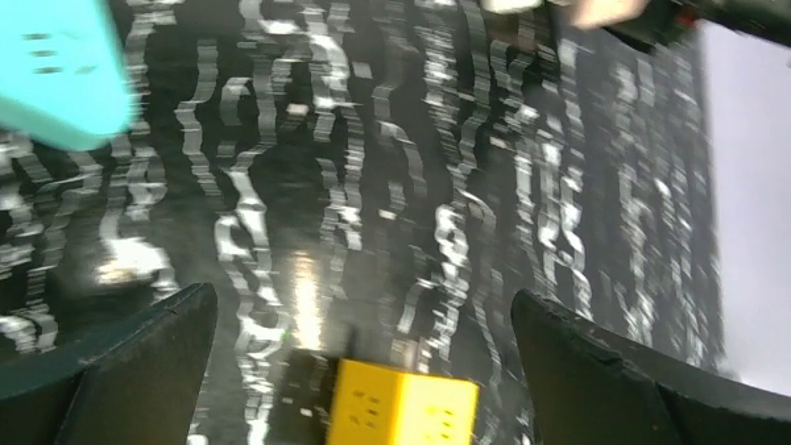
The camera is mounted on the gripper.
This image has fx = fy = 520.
How far in front of the end effector tip, along its axis, is the yellow cube at pixel (389, 420)? No need to be exact. Use a full sentence. Looking down the gripper's axis, the fingertips are behind the yellow cube at pixel (389, 420) by 14 mm.
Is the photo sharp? No, it's rather blurry.
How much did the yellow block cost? Can't tell from the photo.
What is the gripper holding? Nothing; its fingers are open.
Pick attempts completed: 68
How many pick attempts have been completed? 68 attempts
L/R offset to the yellow cube at pixel (389, 420) from the tips? No need to be exact. Use a full sentence. Taken left-right from the claw, the yellow cube at pixel (389, 420) is located 11 mm right.
